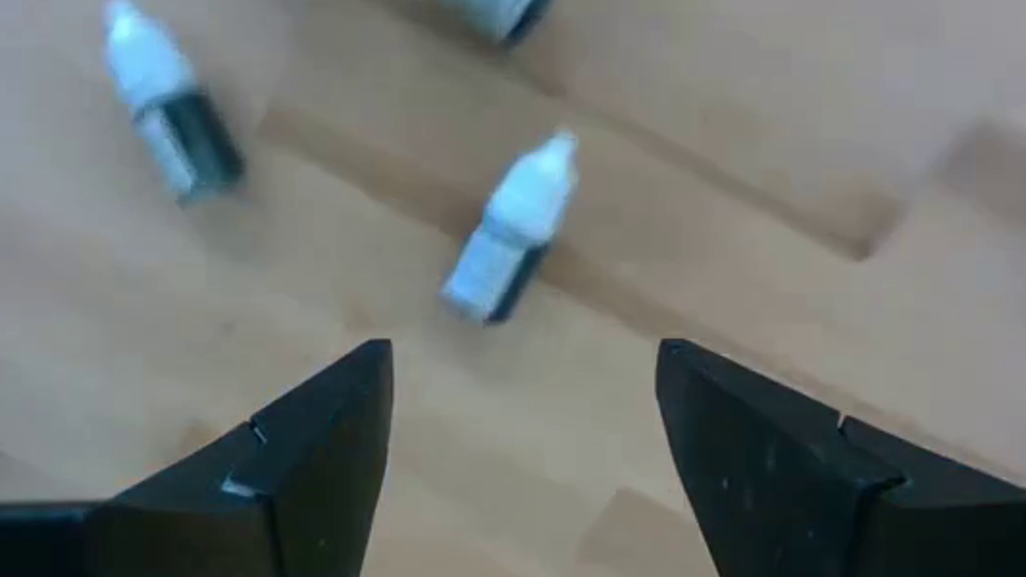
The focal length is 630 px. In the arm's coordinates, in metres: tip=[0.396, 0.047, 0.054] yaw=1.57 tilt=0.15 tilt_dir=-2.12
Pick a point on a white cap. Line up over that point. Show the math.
White cap: at (532, 199)
Going straight down, the gripper lands at: (549, 275)
Error right in the image: about -0.005 m
Error up in the image: about 0.023 m
Image right, in the arm's axes = (cos(yaw), sin(yaw)) = (cos(1.57), sin(1.57)) = (0.001, 1.000)
Image up, in the arm's axes = (-sin(yaw), cos(yaw)) = (-1.000, 0.001)
Move = error right * image right + error up * image up = -0.005 * (0.001, 1.000) + 0.023 * (-1.000, 0.001) = (-0.023, -0.005) m
Target = tip + move = (0.396, 0.047) + (-0.023, -0.005) = (0.373, 0.042) m
Distance to move = sqrt((-0.023)^2 + (-0.005)^2) = 0.024 m
Lined up already (within 0.02 m)? 0.024 >= 0.02, so no
